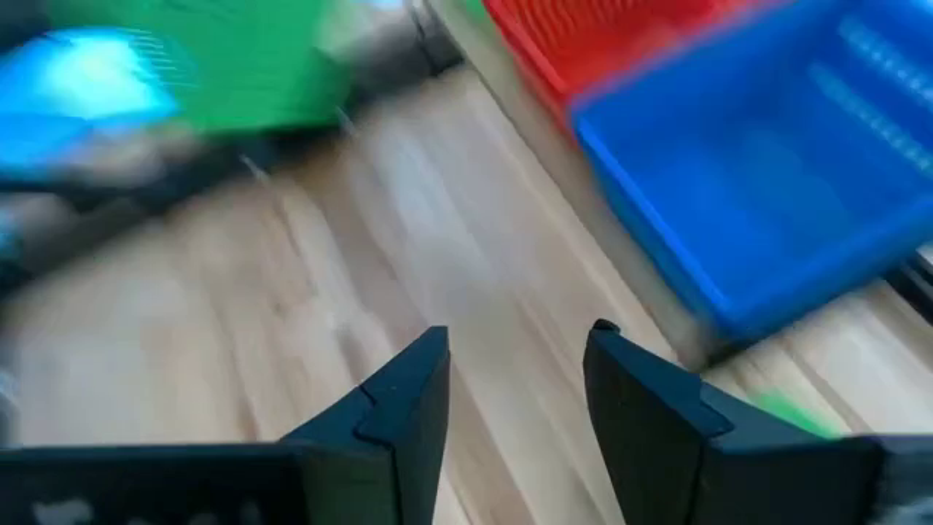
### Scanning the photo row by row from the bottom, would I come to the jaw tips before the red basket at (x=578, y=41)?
Yes.

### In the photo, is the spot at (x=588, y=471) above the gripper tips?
No.

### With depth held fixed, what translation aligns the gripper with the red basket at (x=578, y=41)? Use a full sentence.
The in-plane displacement between the gripper axis and the red basket amounts to 6.2 centimeters to the right and 8.7 centimeters up.

